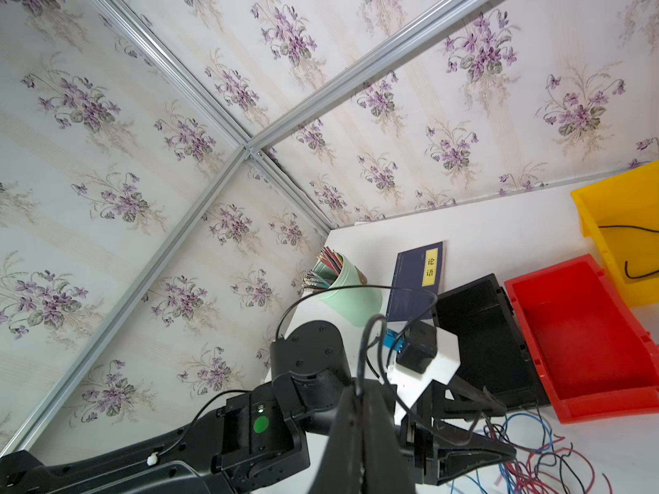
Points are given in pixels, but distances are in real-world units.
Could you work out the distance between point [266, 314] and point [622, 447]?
About 0.799 metres, straight-line.
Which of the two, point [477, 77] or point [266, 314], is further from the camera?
The farther one is point [266, 314].
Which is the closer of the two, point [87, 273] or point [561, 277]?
It looks like point [561, 277] is nearer.
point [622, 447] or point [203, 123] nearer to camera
Point [622, 447].
